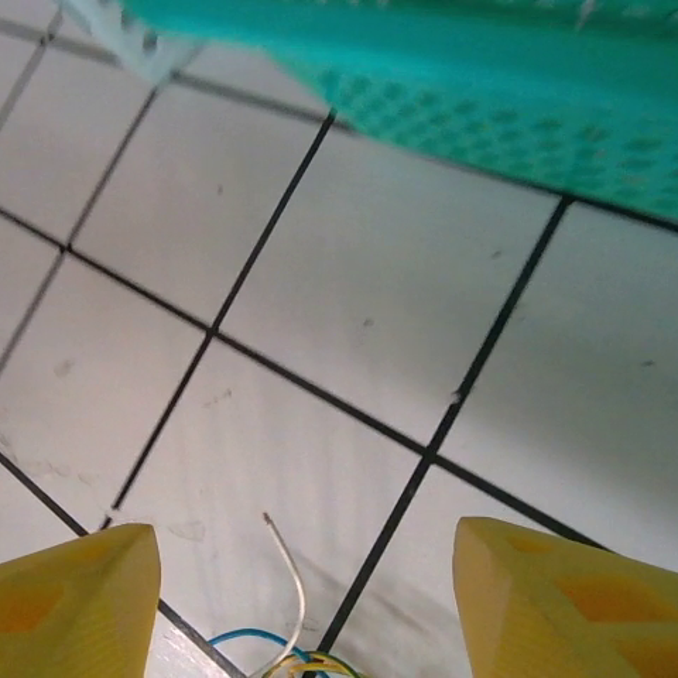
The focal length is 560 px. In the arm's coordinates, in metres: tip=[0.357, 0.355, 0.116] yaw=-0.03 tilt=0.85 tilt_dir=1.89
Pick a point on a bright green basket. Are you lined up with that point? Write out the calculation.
Bright green basket: at (603, 99)
Where the gripper would land if lowered straight down: (415, 538)
Gap right in the image ~ 0.055 m
Gap up in the image ~ 0.067 m
Image right, in the arm's axes = (cos(yaw), sin(yaw)) = (cos(-0.03), sin(-0.03)) = (1.000, -0.030)
Image up, in the arm's axes = (-sin(yaw), cos(yaw)) = (0.030, 1.000)
Move = gap right * image right + gap up * image up = 0.055 * (1.000, -0.030) + 0.067 * (0.030, 1.000) = (0.057, 0.065) m
Goal = tip + move = (0.357, 0.355) + (0.057, 0.065) = (0.414, 0.420) m
Distance to move = sqrt(0.057**2 + 0.065**2) = 0.086 m
Lined up (within 0.02 m)? 0.086 >= 0.02, so no
